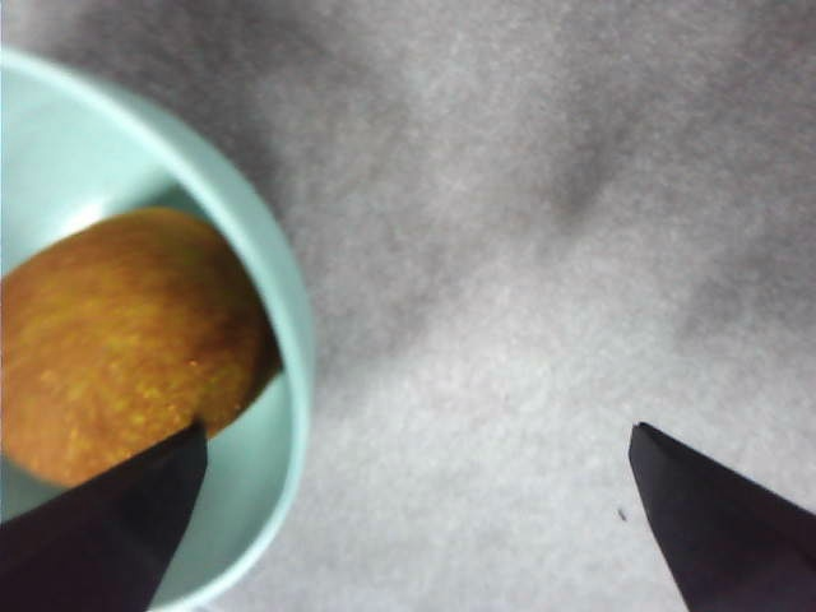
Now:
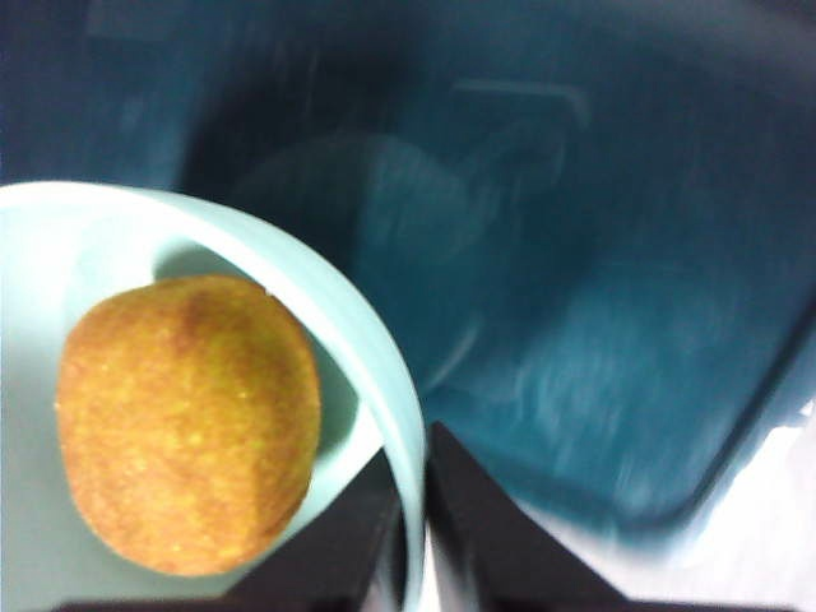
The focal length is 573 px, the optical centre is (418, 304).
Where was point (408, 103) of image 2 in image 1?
out of view
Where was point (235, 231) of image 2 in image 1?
moved
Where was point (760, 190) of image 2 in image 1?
out of view
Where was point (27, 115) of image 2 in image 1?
out of view
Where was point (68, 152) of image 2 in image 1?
out of view
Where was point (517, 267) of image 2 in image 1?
out of view
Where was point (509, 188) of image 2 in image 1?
out of view
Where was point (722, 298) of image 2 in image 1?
out of view
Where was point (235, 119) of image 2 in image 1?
out of view
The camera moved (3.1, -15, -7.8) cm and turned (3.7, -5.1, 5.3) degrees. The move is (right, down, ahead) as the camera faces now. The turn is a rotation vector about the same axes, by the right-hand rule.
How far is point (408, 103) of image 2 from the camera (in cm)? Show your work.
Same point in image 1: out of view, so can't triangulate
Depth by eye ≈ 15.7 cm
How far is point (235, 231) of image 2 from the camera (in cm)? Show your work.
Same point in image 1: it moved, so can't triangulate
Depth by eye ≈ 9.5 cm
